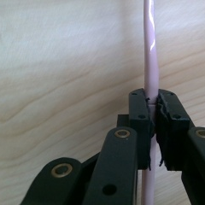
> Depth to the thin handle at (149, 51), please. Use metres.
0.099
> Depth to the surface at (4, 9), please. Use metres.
0.111
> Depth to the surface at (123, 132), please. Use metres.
0.075
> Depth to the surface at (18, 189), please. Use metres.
0.125
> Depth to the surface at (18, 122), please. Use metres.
0.120
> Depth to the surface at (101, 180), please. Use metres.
0.053
